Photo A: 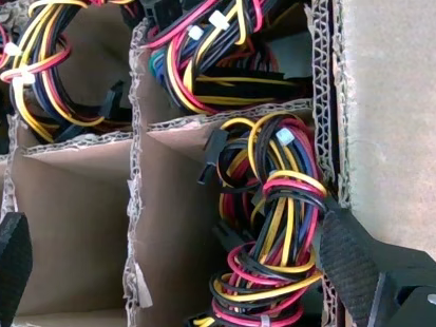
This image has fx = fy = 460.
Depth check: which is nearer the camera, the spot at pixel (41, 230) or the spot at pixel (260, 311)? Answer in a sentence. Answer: It's the spot at pixel (260, 311).
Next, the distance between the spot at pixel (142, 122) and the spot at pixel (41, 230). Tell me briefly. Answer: About 0.092 m.
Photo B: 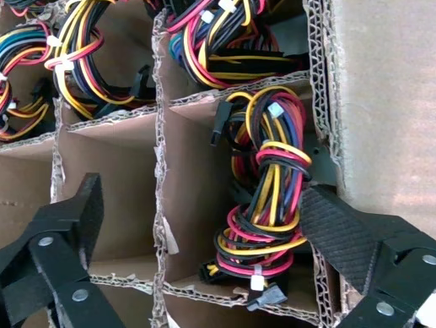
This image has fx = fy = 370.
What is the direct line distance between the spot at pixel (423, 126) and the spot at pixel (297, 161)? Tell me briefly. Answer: roughly 0.046 m
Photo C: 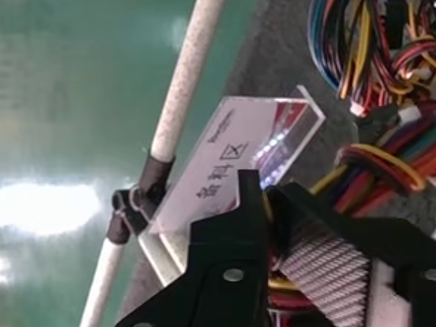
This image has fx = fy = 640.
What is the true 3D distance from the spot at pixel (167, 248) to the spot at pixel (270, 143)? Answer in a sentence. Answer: That's roughly 0.169 m.
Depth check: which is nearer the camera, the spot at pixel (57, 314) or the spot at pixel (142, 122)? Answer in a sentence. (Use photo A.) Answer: Pretty sure it's the spot at pixel (142, 122).
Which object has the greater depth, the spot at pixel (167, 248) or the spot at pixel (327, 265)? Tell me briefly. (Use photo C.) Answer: The spot at pixel (167, 248).
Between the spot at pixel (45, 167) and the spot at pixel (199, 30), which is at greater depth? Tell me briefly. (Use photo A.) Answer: Probably the spot at pixel (45, 167).
